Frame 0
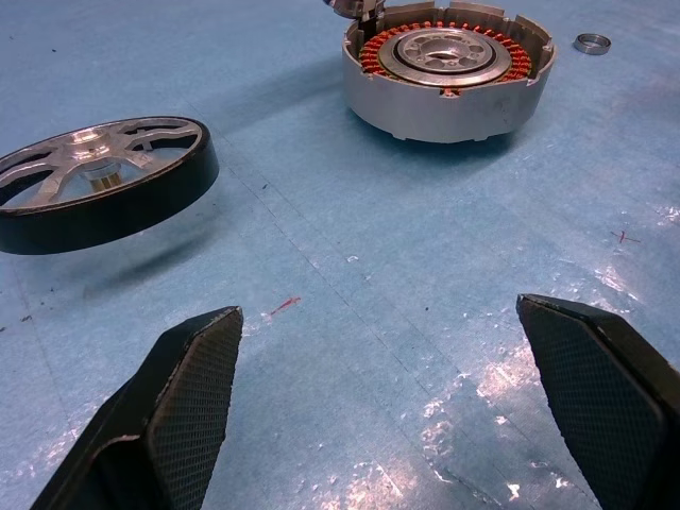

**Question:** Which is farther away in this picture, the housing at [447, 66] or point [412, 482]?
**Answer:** the housing at [447, 66]

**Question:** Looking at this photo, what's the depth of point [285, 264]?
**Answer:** 6.3 inches

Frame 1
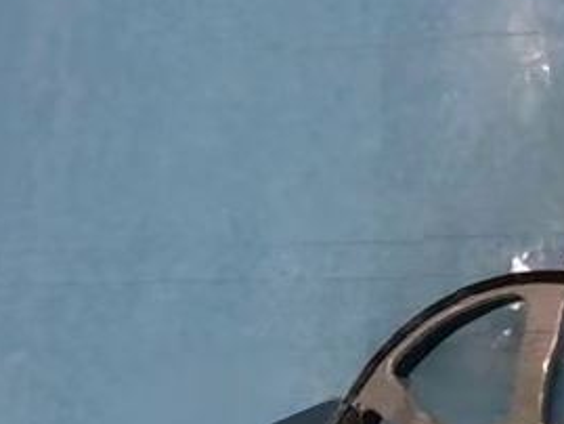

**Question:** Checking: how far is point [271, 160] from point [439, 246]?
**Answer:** 1.8 inches

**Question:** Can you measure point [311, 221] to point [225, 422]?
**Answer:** 1.8 inches

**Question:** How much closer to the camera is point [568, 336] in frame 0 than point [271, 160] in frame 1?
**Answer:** 4.3 inches

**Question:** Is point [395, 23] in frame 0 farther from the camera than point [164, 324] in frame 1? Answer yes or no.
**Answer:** yes

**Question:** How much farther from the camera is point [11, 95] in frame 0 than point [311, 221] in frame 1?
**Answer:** 2.7 inches

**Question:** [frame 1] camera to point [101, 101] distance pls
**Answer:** 8.5 inches

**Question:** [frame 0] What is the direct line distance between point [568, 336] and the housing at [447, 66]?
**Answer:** 6.0 inches

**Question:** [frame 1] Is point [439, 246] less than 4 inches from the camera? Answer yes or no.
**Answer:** no

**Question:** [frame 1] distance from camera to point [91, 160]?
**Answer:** 8.3 inches

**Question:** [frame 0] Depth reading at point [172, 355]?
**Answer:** 2.9 inches

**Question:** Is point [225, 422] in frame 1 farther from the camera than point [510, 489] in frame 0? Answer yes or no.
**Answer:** yes

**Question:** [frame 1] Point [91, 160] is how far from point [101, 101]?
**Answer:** 0.6 inches

